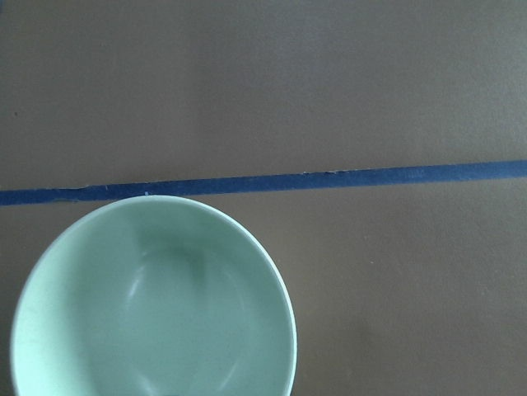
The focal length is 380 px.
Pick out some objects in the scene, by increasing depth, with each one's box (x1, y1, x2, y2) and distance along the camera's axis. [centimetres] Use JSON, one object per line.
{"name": "light green bowl", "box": [12, 196, 296, 396], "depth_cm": 22.3}
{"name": "blue tape strip", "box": [0, 160, 527, 206], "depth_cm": 22.5}

